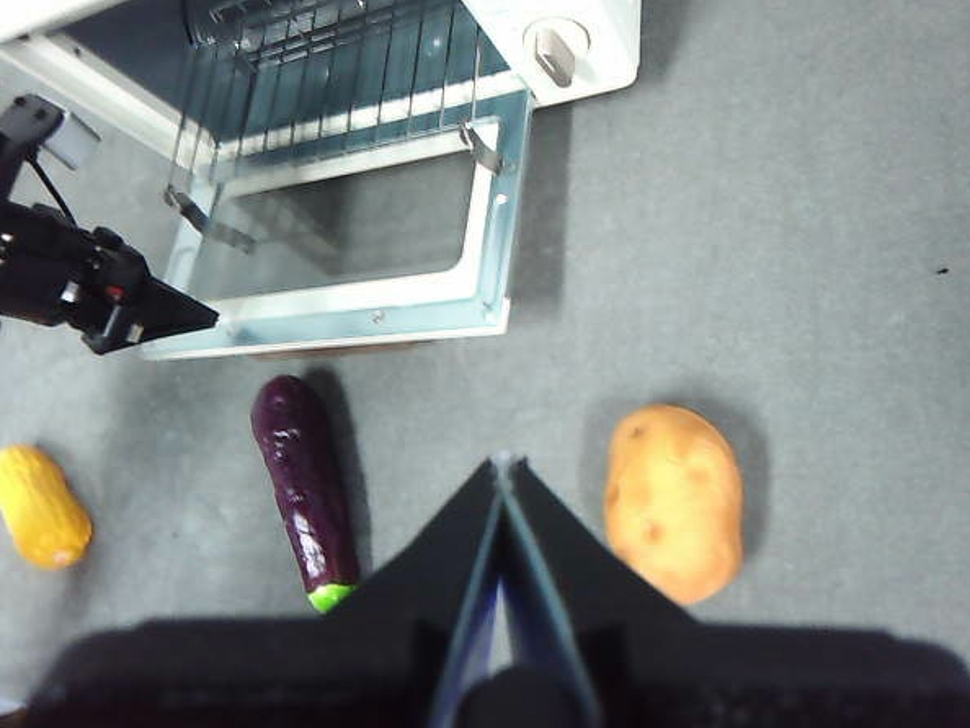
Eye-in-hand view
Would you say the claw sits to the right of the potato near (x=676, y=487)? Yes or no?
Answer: no
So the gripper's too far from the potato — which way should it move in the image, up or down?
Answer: down
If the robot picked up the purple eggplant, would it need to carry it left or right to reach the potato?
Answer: right
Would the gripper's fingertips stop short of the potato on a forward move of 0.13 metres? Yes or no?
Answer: yes
